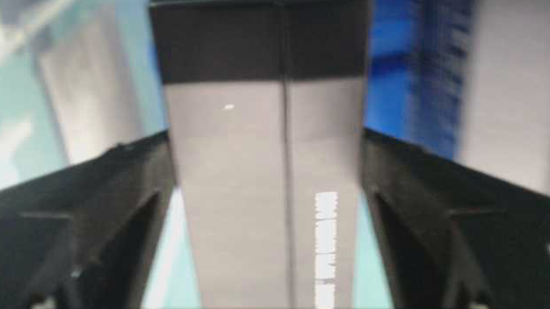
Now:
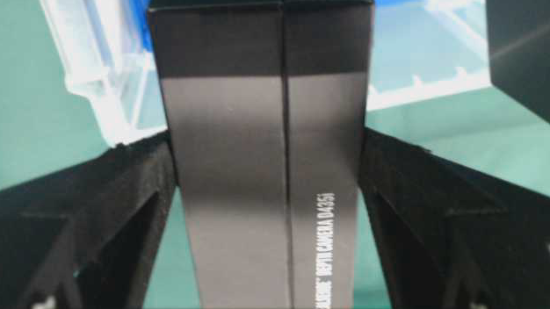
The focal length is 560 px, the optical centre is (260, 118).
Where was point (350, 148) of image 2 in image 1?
moved
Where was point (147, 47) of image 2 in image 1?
hidden
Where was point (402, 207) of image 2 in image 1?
on the gripper
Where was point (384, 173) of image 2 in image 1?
on the gripper
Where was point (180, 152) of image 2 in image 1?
moved
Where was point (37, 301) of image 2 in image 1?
on the gripper
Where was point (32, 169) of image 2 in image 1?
hidden
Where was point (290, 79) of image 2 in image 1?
moved
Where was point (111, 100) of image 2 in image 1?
out of view
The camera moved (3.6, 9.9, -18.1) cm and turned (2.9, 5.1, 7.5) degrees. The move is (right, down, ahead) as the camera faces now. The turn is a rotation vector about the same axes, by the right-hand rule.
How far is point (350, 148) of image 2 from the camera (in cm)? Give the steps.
Match in image 1: it moved, so can't triangulate
Depth by eye ≈ 15.0 cm
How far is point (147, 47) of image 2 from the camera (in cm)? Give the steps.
Match in image 1: hidden, so can't triangulate
Depth by eye ≈ 46.5 cm
